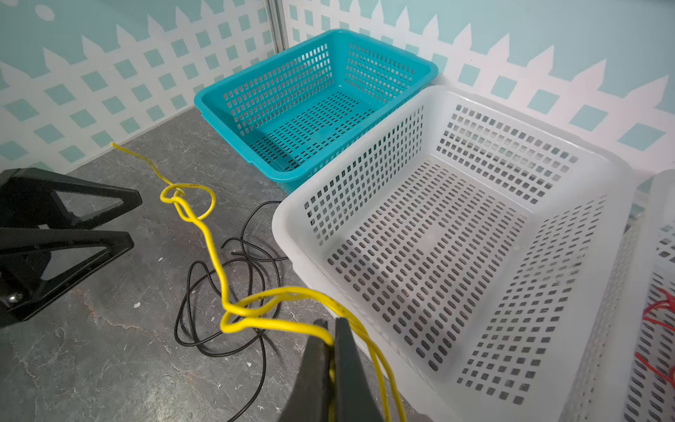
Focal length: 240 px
Depth of the spot at <276, 95> minus depth of the spot at <582, 410>? No need to be exact. Don't use digits. Answer: Thirteen inches.
Guess how far the spot at <204, 160> is from the lens. No need to be exact. Don't use digits. Answer: Eighteen inches.
Which of these two is further from the camera: the spot at <370, 266>, the spot at <276, 88>? Answer: The spot at <276, 88>.
For the spot at <56, 124> and the spot at <587, 49>, how much farther from the camera is the first? No need to be exact. Don't use digits. Answer: Six inches.
